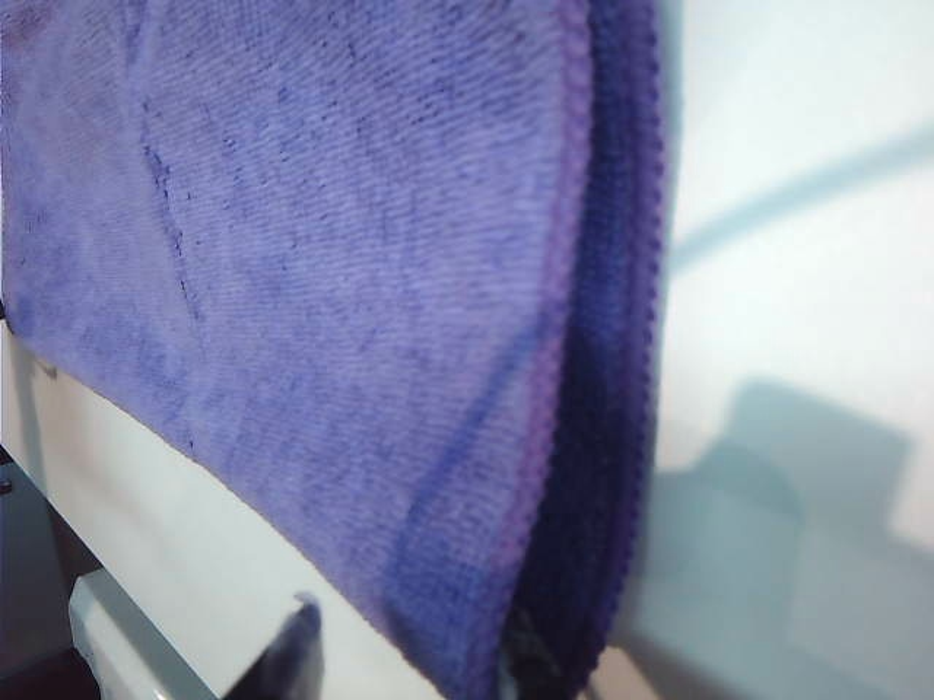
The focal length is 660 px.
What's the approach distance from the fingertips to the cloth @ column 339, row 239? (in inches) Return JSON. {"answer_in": 2.7}
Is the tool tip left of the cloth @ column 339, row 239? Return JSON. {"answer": false}
